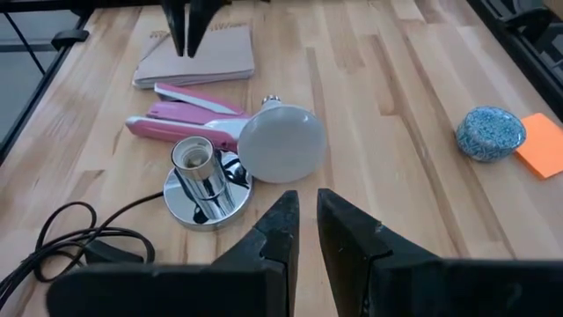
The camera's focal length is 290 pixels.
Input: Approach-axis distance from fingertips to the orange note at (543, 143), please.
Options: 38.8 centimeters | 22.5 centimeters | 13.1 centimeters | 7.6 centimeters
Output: 22.5 centimeters
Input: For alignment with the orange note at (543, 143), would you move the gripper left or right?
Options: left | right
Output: right
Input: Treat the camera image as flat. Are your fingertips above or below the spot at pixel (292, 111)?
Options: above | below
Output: below
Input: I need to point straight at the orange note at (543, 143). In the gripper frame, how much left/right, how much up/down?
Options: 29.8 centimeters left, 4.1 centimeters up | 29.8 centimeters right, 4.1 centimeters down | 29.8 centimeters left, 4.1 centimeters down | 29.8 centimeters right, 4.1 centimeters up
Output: 29.8 centimeters right, 4.1 centimeters down
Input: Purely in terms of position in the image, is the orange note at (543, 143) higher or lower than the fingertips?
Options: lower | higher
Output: higher
